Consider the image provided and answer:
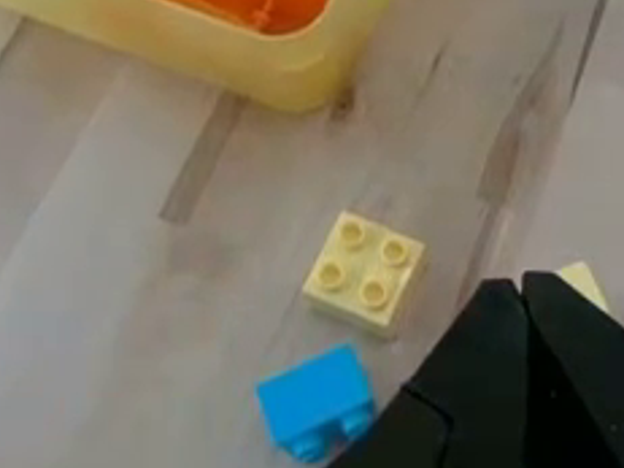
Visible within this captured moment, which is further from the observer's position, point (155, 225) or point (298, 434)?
point (155, 225)

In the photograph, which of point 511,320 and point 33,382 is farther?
point 33,382

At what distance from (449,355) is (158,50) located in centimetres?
28.3

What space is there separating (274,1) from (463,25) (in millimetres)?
79

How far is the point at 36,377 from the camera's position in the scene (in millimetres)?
323

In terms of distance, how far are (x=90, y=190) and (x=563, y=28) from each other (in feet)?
0.64

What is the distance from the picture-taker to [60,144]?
355 mm

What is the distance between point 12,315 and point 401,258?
0.14 meters

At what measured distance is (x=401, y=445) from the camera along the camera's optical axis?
0.07m

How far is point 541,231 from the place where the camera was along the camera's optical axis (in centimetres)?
31.3

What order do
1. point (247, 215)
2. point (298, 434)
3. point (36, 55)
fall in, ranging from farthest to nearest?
point (36, 55)
point (247, 215)
point (298, 434)

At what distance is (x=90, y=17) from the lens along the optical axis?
343 millimetres

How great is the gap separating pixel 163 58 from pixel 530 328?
286mm

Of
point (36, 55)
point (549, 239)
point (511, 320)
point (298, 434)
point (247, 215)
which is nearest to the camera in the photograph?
point (511, 320)

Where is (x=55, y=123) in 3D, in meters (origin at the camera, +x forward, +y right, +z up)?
(0.359, -0.099, 0.044)

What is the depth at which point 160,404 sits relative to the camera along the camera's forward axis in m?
0.31

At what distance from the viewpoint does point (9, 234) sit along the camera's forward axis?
1.131 feet

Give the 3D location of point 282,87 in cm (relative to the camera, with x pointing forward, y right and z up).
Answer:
(32.6, -1.0, 5.4)

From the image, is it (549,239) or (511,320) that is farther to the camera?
(549,239)

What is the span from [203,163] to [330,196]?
0.168ft

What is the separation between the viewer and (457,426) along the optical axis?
0.223 feet

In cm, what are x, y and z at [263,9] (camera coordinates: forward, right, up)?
(32.5, -1.7, 8.3)

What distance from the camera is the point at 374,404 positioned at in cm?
30.1
